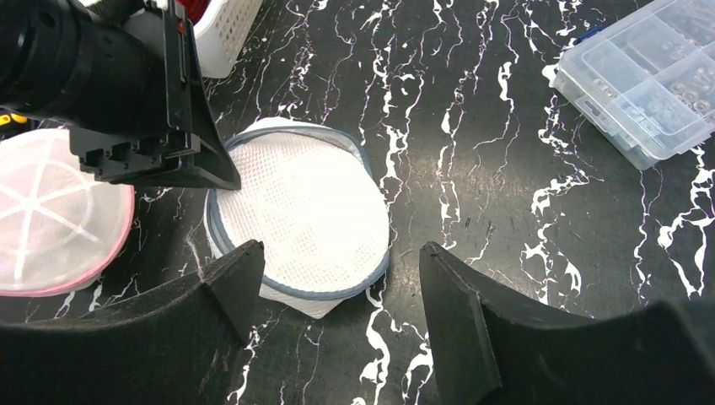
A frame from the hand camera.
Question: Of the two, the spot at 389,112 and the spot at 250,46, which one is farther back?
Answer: spot at 250,46

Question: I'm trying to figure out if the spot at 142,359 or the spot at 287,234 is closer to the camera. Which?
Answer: spot at 142,359

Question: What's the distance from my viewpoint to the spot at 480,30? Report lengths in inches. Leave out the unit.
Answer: 17.0

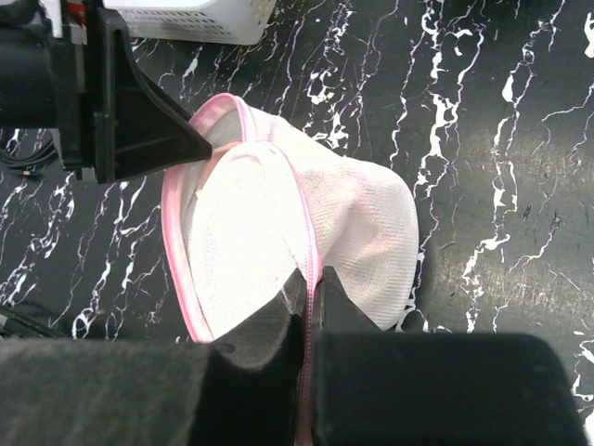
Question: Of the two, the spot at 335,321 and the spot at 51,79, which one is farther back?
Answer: spot at 51,79

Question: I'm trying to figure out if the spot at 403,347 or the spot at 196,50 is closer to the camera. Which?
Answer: spot at 403,347

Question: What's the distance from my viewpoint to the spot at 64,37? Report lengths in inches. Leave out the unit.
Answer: 8.1

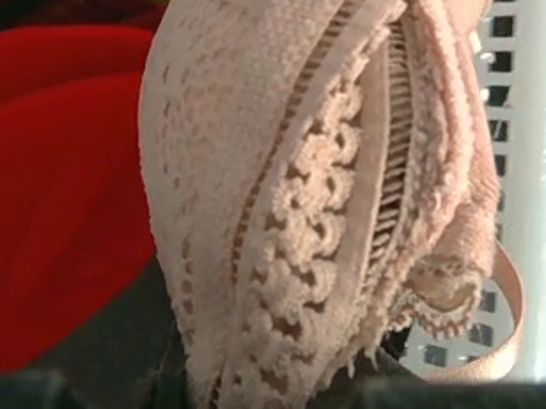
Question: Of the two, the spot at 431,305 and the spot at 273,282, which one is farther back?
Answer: spot at 431,305

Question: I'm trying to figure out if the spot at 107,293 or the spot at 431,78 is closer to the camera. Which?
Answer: spot at 431,78

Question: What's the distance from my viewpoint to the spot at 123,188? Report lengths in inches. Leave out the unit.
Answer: 6.6

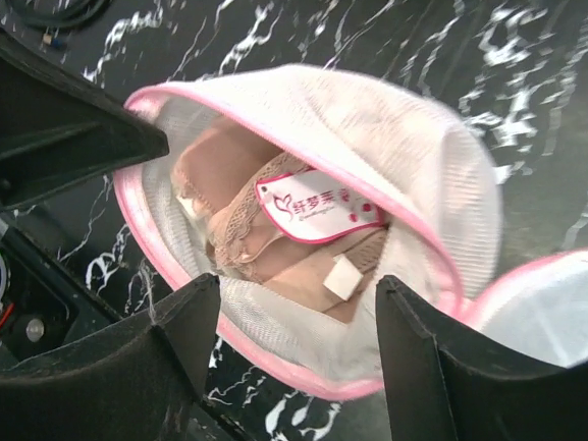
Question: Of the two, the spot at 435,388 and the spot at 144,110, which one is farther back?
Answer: spot at 144,110

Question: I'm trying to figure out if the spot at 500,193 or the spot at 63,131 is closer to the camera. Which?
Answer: spot at 63,131

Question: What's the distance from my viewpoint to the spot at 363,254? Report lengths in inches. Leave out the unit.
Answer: 9.4

